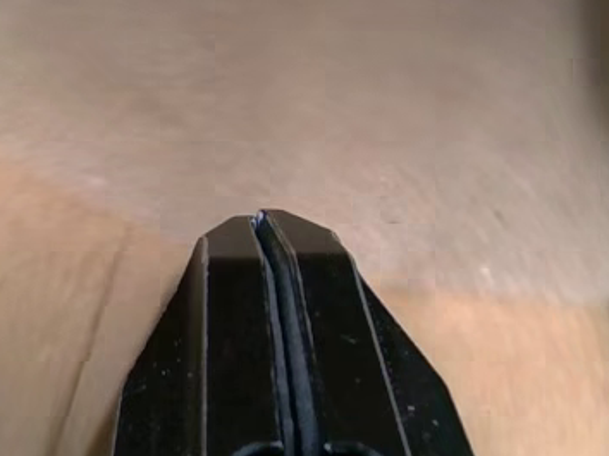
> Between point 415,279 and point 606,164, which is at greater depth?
point 606,164
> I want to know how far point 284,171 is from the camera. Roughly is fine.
11 centimetres
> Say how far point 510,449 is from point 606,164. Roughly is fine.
6 centimetres
